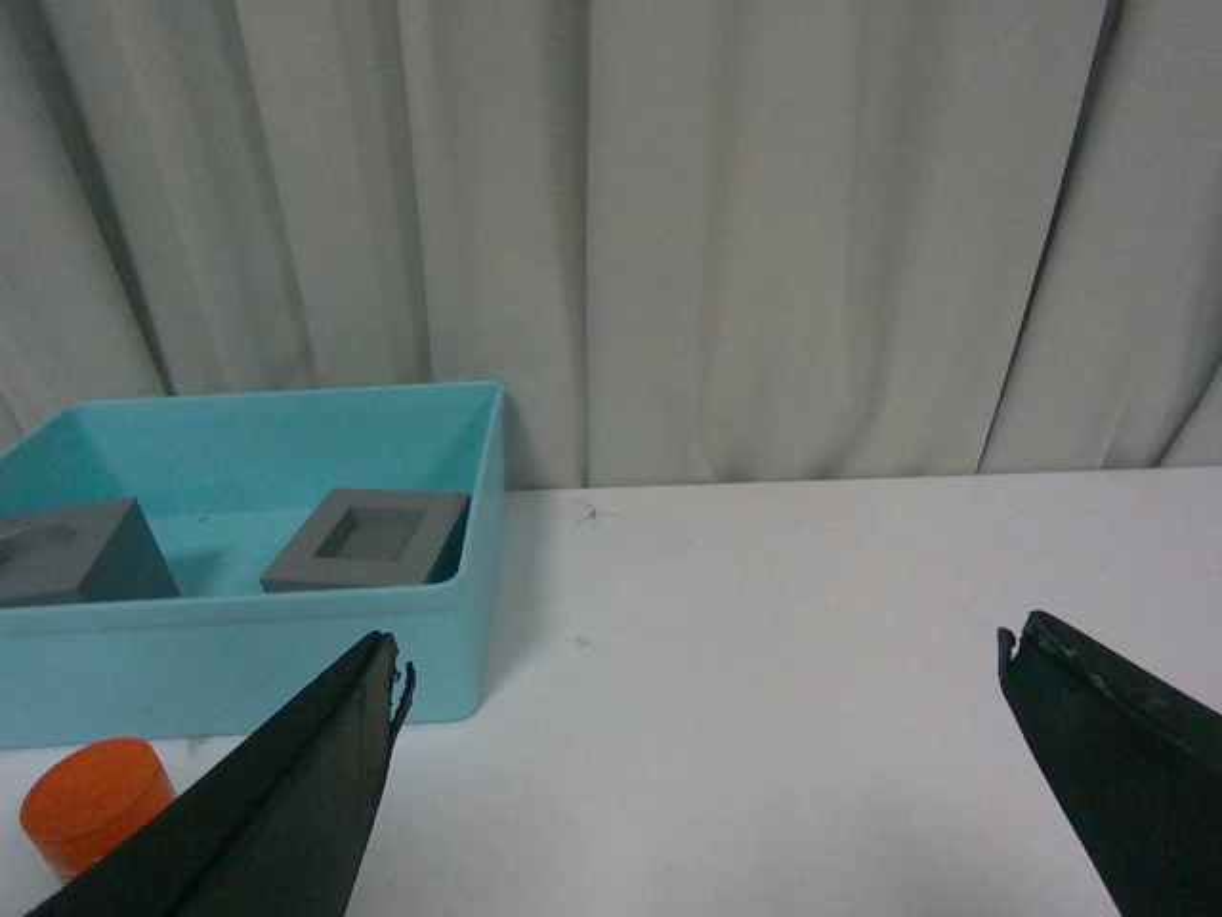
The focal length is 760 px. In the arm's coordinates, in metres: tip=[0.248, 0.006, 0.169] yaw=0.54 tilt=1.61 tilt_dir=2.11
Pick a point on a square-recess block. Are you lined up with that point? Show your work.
Square-recess block: at (367, 535)
Where the gripper would land if lowered straight down: below the picture
Error right in the picture ≈ -0.160 m
Error up in the picture ≈ 0.300 m
Picture right, in the arm's axes = (cos(yaw), sin(yaw)) = (cos(0.54), sin(0.54)) = (0.858, 0.514)
Picture up, in the arm's axes = (-sin(yaw), cos(yaw)) = (-0.514, 0.858)
Move = error right × picture right + error up × picture up = -0.160 × (0.858, 0.514) + 0.300 × (-0.514, 0.858) = (-0.291, 0.175) m
New position = tip + move = (0.248, 0.006) + (-0.291, 0.175) = (-0.043, 0.181) m
Distance to move = √((-0.291)² + 0.175²) = 0.340 m
Lined up (within 0.02 m)? 0.340 ≥ 0.02, so no
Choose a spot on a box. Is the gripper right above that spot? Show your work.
Box: at (184, 679)
Where the gripper would land if lowered straight down: below the picture
Error right in the picture ≈ -0.234 m
Error up in the picture ≈ 0.210 m
Picture right, in the arm's axes = (cos(yaw), sin(yaw)) = (cos(0.54), sin(0.54)) = (0.858, 0.514)
Picture up, in the arm's axes = (-sin(yaw), cos(yaw)) = (-0.514, 0.858)
Move = error right × picture right + error up × picture up = -0.234 × (0.858, 0.514) + 0.210 × (-0.514, 0.858) = (-0.309, 0.060) m
New position = tip + move = (0.248, 0.006) + (-0.309, 0.060) = (-0.061, 0.066) m
Distance to move = √((-0.309)² + 0.060²) = 0.315 m
Lined up (within 0.02 m)? 0.315 ≥ 0.02, so no
